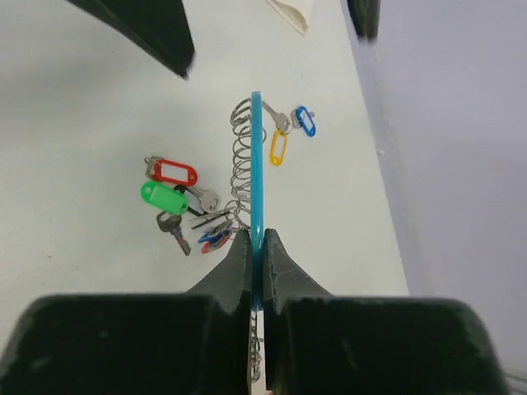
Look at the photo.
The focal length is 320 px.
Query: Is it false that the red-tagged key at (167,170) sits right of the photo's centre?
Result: Yes
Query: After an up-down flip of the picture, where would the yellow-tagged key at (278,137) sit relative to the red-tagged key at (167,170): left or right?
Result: Right
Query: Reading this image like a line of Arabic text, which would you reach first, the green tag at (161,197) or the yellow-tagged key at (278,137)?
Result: The yellow-tagged key
